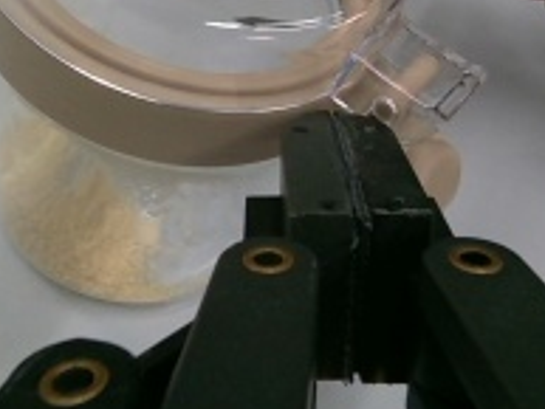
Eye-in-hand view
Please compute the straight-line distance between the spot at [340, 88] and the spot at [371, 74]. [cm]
Straight line: 0.6cm.
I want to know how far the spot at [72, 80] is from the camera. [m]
Its depth is about 0.093m.
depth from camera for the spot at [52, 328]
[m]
Maybe 0.162m.
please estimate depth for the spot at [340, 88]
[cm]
Approximately 11.2cm.
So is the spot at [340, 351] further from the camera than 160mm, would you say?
no
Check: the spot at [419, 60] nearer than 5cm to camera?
no
